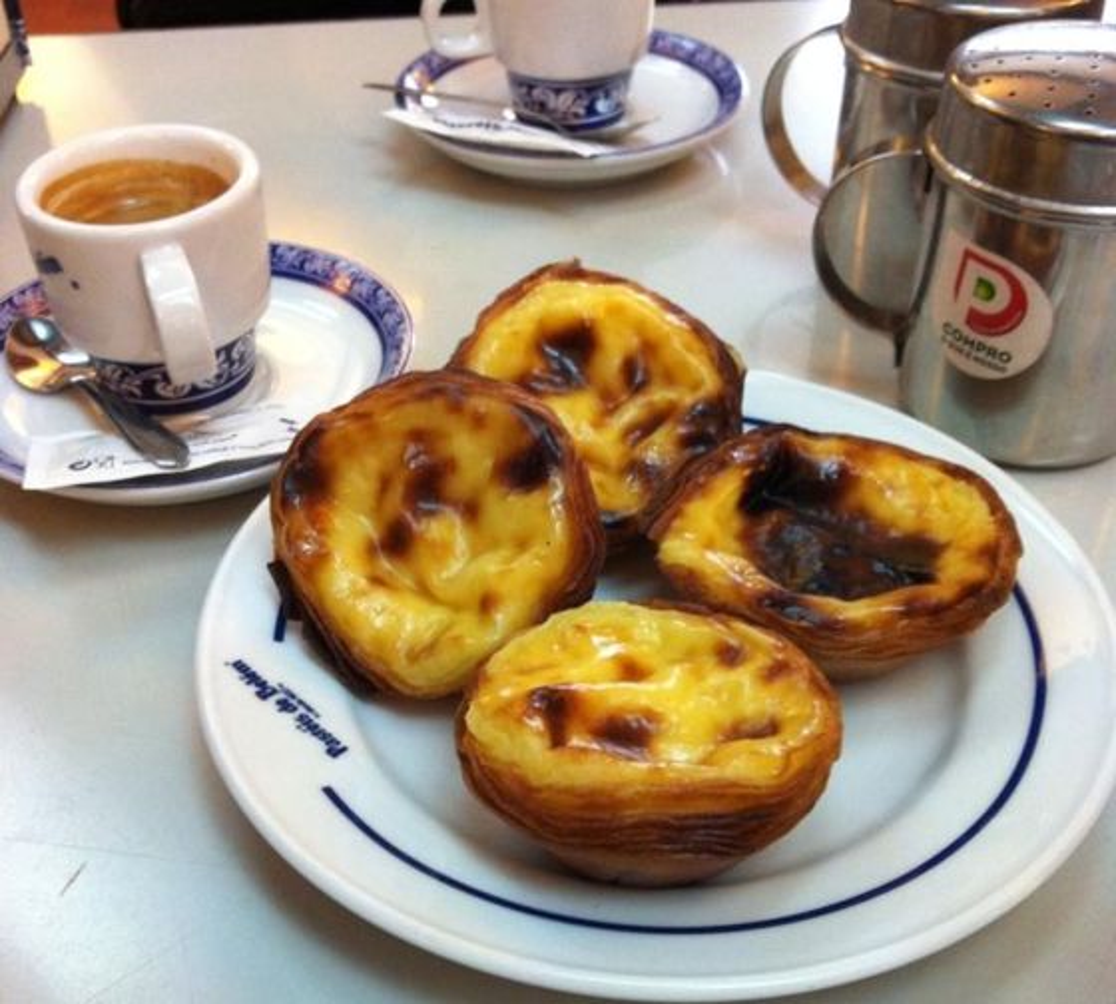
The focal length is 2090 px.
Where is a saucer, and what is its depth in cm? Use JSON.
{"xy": [656, 94], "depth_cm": 70.0}
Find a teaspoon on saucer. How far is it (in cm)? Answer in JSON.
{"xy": [511, 112], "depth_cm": 68.2}
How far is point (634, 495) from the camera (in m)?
0.493
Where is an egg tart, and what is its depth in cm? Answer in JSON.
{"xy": [648, 738], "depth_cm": 42.4}
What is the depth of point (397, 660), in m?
0.458
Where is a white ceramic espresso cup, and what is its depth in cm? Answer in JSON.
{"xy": [158, 269], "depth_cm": 52.2}
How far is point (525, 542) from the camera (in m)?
0.468
